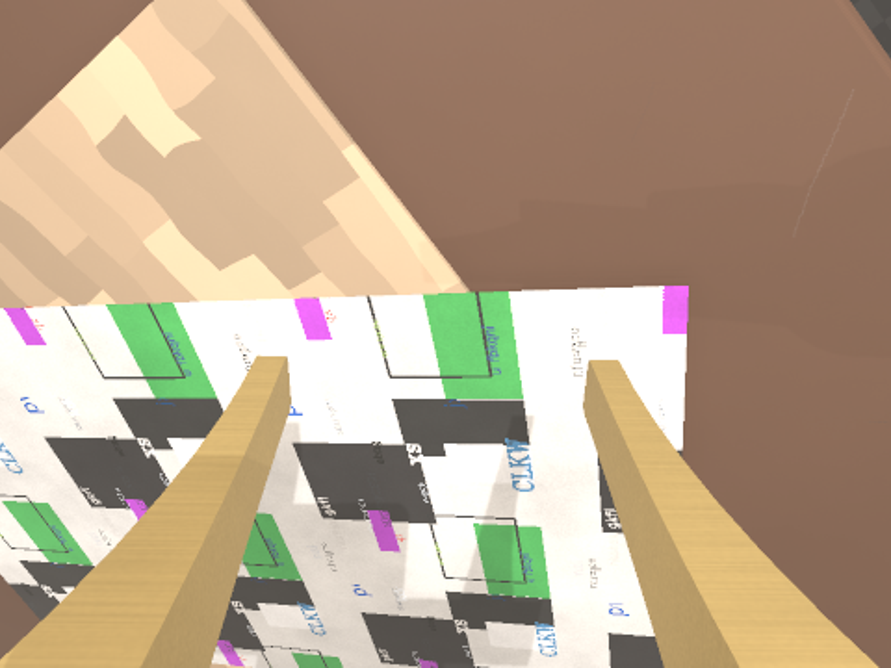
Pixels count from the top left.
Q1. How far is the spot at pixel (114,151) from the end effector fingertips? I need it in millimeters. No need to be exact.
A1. The fingertips are 108 mm from the spot at pixel (114,151).

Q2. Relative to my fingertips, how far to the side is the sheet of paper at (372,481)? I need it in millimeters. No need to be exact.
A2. Close to 22 mm to the left.

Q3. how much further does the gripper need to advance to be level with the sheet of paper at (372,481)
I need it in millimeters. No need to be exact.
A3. Roughly 78 mm.

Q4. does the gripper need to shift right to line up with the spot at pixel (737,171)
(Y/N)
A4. Y.

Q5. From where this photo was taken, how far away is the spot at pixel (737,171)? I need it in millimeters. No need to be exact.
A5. It's 159 mm away.

